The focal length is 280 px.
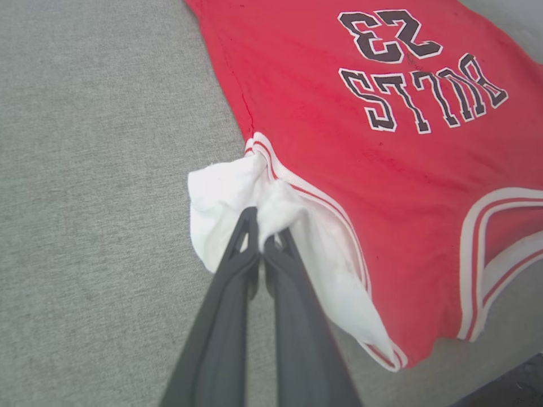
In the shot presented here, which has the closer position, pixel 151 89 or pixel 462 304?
pixel 462 304

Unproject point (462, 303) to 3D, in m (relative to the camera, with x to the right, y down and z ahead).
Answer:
(0.126, 0.066, 0.179)

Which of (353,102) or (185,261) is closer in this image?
(185,261)

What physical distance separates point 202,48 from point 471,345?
301mm

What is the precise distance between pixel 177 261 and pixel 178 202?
0.037 meters

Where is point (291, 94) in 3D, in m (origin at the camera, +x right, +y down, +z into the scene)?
(0.016, -0.088, 0.219)

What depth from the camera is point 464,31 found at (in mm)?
286

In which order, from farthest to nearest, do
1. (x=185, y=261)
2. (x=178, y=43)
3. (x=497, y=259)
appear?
(x=178, y=43) → (x=497, y=259) → (x=185, y=261)

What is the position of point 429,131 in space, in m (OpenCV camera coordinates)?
(0.128, -0.058, 0.221)

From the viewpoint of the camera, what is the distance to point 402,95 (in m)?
0.234

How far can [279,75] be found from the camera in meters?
0.224

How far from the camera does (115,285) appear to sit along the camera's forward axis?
6.19 inches

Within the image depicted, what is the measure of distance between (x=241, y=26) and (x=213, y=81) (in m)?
0.073

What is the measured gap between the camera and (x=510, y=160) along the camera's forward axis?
22.4 centimetres

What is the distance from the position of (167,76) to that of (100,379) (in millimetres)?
204

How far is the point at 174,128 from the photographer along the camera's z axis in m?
0.195

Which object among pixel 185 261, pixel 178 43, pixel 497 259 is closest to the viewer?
pixel 185 261

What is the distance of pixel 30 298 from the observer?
0.149m

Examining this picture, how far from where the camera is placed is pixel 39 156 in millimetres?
175

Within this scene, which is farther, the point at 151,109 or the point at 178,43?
the point at 178,43

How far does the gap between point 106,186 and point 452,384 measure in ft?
0.828

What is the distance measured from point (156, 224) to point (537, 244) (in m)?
0.280

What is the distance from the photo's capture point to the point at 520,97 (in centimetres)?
25.4
